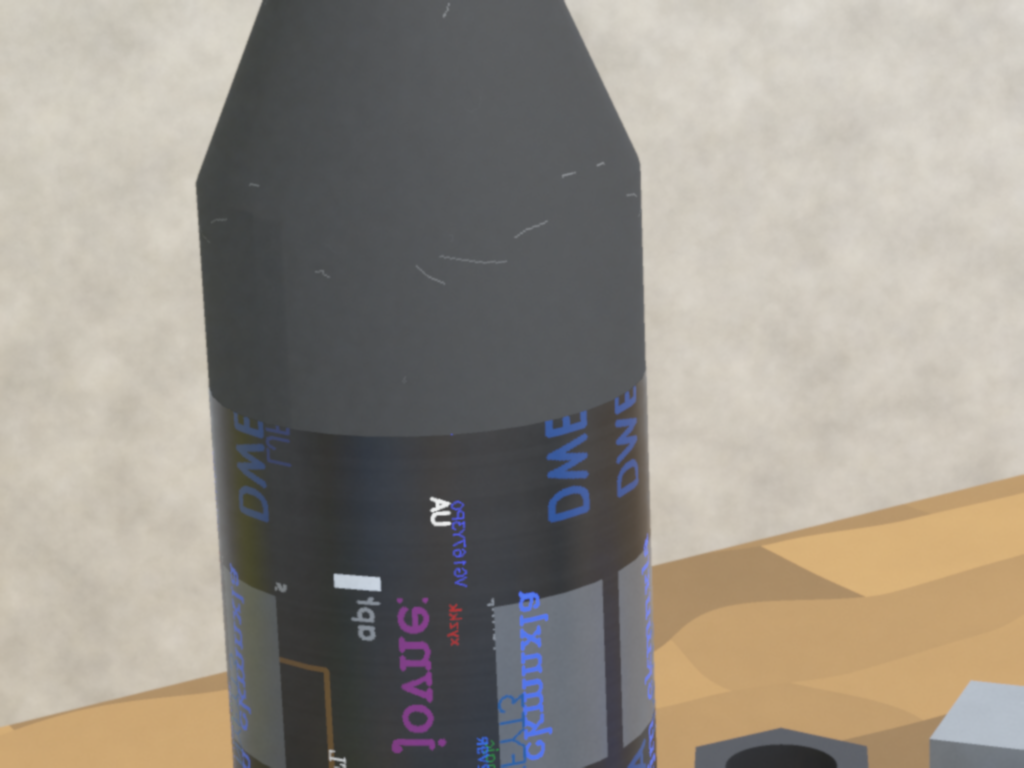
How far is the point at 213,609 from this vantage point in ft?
9.54

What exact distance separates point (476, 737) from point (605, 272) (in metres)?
0.08

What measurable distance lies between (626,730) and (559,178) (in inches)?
3.96

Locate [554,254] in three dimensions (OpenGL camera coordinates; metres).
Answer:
(0.007, 0.021, -0.531)

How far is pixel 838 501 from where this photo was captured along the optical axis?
2912mm

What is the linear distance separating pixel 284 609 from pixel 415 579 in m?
0.03

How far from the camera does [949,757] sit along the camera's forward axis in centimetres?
69.7

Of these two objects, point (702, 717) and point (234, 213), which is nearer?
point (234, 213)

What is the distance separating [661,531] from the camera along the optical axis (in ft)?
9.55

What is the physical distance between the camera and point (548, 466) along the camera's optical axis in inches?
21.25

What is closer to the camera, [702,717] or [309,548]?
[309,548]

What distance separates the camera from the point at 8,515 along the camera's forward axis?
2871 mm

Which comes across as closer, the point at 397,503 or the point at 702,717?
the point at 397,503

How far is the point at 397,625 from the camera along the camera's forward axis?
542mm

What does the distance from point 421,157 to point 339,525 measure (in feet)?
0.21

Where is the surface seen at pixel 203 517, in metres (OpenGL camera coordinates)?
(-0.272, -0.118, -2.882)

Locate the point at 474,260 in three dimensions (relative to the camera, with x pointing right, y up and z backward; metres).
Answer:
(-0.006, 0.020, -0.525)

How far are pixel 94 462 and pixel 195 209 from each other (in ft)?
0.80

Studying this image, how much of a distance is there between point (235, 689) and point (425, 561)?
5.3cm

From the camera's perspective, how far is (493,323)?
52.9 centimetres

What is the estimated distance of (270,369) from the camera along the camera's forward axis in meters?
0.54
